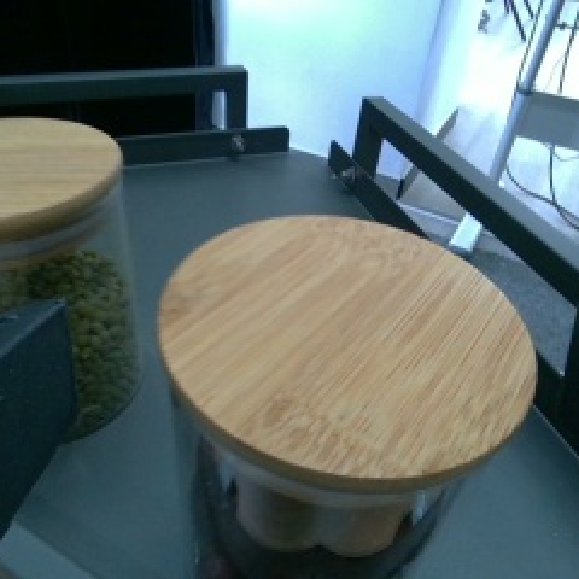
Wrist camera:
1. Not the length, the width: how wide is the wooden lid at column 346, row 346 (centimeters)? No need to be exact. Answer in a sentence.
Width-wise, the wooden lid at column 346, row 346 comes in at 6 centimeters.
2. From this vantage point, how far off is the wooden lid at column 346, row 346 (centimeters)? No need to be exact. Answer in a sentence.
The range from the camera to the wooden lid at column 346, row 346 is 9 centimeters.
